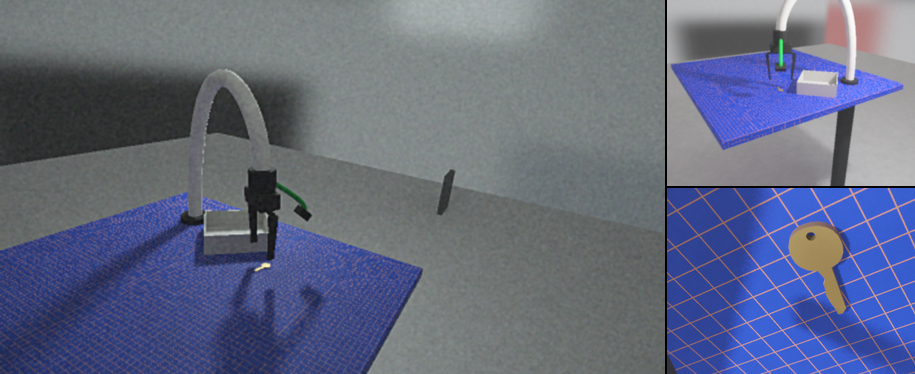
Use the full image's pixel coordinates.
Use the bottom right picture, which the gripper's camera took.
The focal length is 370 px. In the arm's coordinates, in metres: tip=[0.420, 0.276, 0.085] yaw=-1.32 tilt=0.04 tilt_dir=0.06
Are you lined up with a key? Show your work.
Key: pixel (820, 256)
Spot straight below the gripper: (813, 269)
Gap right in the image ≈ 0.003 m
Gap up in the image ≈ 0.009 m
Image right, in the arm's axes = (cos(yaw), sin(yaw)) = (cos(-1.32), sin(-1.32)) = (0.248, -0.969)
Image up, in the arm's axes = (-sin(yaw), cos(yaw)) = (0.969, 0.248)
Move = gap right × image right + gap up × image up = 0.003 × (0.248, -0.969) + 0.009 × (0.969, 0.248) = (0.009, -0.001) m
New position = tip + move = (0.420, 0.276) + (0.009, -0.001) = (0.429, 0.275) m
Distance to move = √(0.009² + (-0.001)²) = 0.009 m
Lined up (within 0.02 m)? 0.009 < 0.02, so yes
